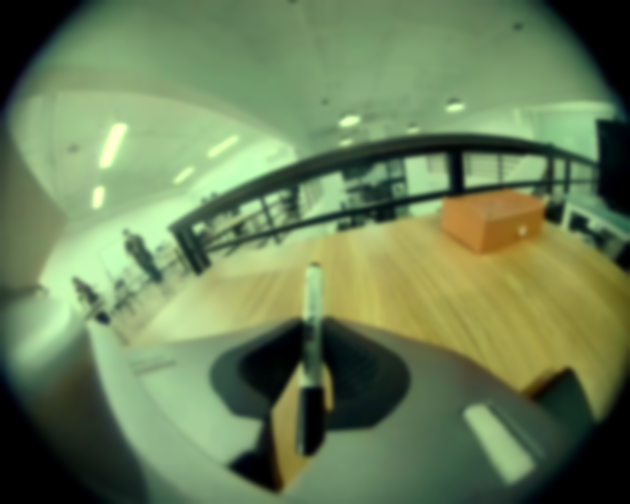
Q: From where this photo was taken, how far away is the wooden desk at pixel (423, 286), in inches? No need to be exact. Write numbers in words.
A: Eight inches.
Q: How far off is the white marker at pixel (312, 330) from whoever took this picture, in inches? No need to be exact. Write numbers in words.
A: Three inches.
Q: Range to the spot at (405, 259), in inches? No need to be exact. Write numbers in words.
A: Ten inches.
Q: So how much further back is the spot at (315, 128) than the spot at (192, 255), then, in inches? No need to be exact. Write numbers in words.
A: One hundred forty-six inches.
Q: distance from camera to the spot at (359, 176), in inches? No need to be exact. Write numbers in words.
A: Two hundred fifty-three inches.
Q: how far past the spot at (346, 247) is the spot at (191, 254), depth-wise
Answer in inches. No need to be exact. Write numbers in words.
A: Eighteen inches.
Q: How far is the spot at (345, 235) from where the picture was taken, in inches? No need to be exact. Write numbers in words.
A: Eighteen inches.
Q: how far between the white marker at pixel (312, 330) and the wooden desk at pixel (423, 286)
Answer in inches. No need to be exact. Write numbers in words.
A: Eight inches.
